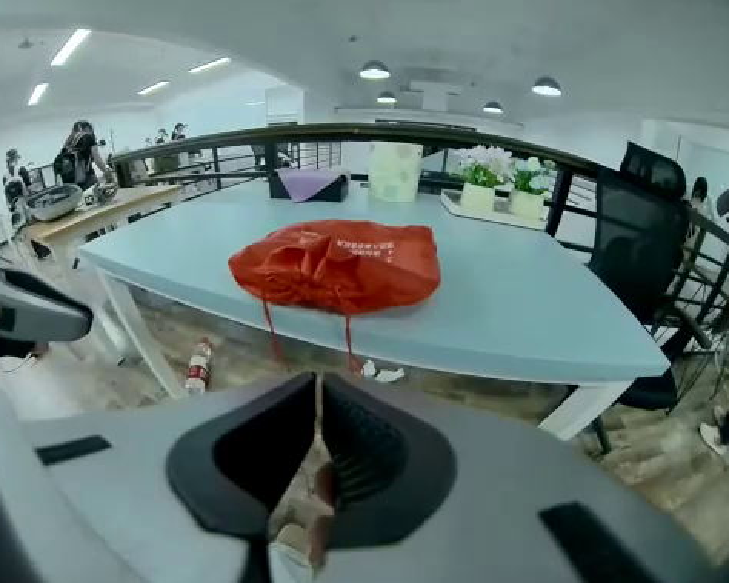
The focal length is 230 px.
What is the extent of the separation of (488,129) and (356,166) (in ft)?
13.404

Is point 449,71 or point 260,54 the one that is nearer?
point 260,54

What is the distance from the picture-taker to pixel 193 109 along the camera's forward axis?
371.6 centimetres

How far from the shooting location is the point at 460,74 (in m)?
4.059

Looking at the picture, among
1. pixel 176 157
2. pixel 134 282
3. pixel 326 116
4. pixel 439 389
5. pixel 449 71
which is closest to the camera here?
pixel 134 282

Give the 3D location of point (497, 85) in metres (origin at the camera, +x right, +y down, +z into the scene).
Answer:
(3.515, -4.809, 4.127)

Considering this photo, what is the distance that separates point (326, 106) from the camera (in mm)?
4947

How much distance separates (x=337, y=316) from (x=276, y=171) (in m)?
0.645

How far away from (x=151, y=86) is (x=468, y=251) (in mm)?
7675

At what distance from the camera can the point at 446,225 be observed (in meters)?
0.570

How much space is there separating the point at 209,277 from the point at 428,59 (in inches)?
243.89

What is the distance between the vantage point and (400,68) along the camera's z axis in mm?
4023

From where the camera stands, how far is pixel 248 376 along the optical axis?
0.960 metres

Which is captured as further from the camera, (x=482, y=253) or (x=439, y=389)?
(x=439, y=389)

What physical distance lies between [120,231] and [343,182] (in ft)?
2.214

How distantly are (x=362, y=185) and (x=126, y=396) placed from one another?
145.8 cm

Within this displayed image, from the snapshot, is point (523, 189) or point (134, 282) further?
point (523, 189)

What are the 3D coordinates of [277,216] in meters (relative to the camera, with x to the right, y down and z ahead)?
(-0.217, -0.190, 0.536)

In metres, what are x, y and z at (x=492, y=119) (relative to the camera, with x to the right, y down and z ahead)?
(3.814, -4.620, 5.208)

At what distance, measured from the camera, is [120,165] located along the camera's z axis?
3.403 ft

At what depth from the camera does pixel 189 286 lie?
0.277m

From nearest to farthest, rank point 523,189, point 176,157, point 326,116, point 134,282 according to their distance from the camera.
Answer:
1. point 134,282
2. point 523,189
3. point 176,157
4. point 326,116

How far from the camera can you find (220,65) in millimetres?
3050
